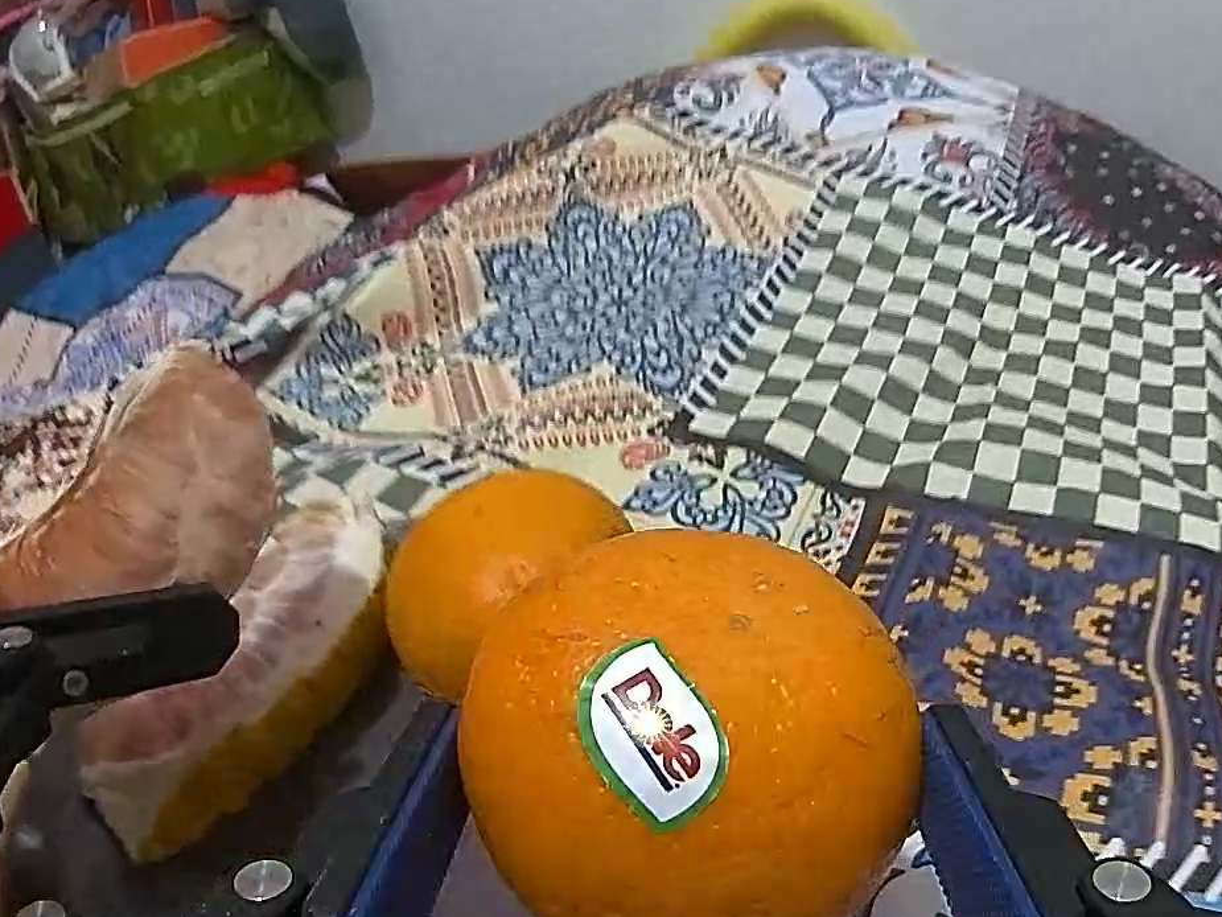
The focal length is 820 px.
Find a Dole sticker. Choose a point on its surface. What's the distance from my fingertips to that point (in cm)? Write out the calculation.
Where the fingertips would meet: pixel (690, 746), depth ≈ 12.9 cm
Dole sticker: pixel (690, 748), depth ≈ 8.9 cm
Forward = object depth - fingertip depth = 8.9 - 12.9 = -4.0 cm
Right of the fingertips ≈ 0.0 cm
Down from the fingertips ≈ -1.1 cm
Total distance = √(forward² + right² + down²) = √((-4.0)² + 0.0² + (-1.1)²) = 4.1 cm
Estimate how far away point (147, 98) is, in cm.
103.9
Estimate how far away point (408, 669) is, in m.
0.18
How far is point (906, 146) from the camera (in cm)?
39.1
